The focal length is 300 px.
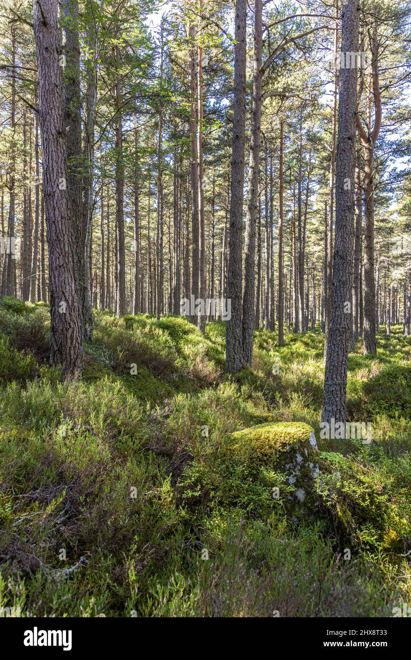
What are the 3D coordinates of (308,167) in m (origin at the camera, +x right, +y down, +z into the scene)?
(7.25, -11.42, 21.27)

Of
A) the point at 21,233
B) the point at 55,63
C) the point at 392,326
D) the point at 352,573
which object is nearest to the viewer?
the point at 352,573

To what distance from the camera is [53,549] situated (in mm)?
2363

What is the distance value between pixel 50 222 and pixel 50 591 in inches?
207

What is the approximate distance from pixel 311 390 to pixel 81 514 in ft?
23.8

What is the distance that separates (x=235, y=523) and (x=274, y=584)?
0.74 metres

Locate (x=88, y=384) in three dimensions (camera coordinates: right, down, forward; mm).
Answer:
(-2072, 975, 5383)

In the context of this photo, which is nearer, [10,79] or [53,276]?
[53,276]

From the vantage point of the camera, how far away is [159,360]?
8008 millimetres

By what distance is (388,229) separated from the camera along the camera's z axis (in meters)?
26.8

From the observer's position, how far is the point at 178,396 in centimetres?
563

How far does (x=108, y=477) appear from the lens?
3098mm

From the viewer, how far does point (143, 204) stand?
28281 millimetres

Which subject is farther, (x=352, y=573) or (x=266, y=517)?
(x=266, y=517)

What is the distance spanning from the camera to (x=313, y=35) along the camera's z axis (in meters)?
10.2

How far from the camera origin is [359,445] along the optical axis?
4.84 m

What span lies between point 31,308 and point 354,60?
9.89 metres

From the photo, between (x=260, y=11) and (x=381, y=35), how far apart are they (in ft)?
16.3

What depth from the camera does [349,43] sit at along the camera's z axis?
5.50 meters

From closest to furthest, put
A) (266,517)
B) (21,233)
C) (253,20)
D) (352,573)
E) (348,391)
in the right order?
(352,573) → (266,517) → (348,391) → (253,20) → (21,233)

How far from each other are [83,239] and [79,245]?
0.23 metres

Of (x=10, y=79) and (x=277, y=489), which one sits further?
(x=10, y=79)

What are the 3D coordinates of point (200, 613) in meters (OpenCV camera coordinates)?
(-0.04, 1.88, 2.01)
